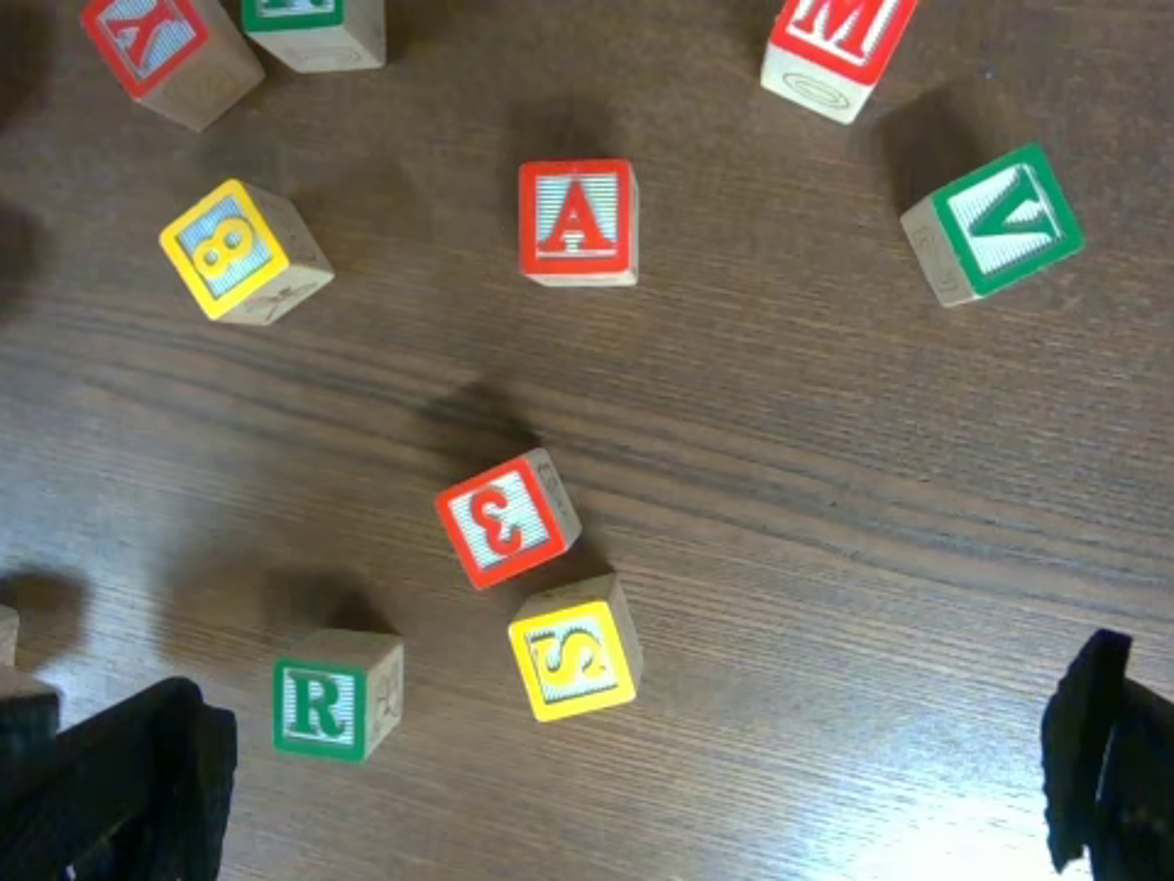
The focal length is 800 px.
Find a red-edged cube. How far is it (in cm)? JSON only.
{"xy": [509, 515], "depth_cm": 22.5}
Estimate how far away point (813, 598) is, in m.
0.247
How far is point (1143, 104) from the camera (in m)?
0.223
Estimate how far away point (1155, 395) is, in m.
0.229
